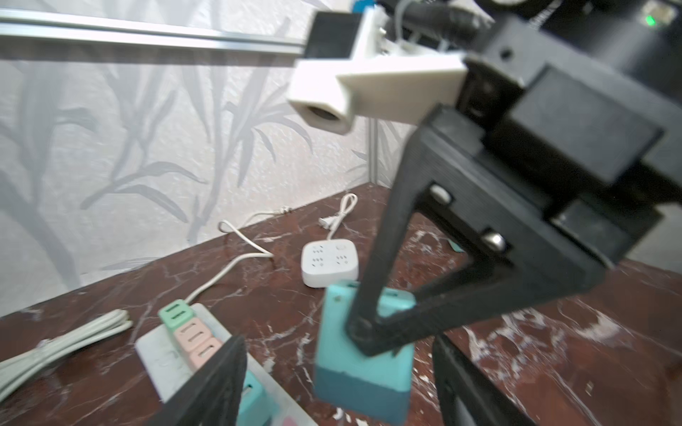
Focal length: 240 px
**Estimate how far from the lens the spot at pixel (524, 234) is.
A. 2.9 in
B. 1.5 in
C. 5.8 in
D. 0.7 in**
A.

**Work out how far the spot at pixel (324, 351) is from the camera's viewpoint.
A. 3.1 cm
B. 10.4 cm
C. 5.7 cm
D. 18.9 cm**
B.

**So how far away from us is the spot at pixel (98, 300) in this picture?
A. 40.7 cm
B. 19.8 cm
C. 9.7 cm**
A.

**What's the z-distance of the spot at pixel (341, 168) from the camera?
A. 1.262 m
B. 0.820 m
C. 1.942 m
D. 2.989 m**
B.

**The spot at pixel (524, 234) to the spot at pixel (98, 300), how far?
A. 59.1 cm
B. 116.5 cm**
A.

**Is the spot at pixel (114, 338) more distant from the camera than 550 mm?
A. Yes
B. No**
B.

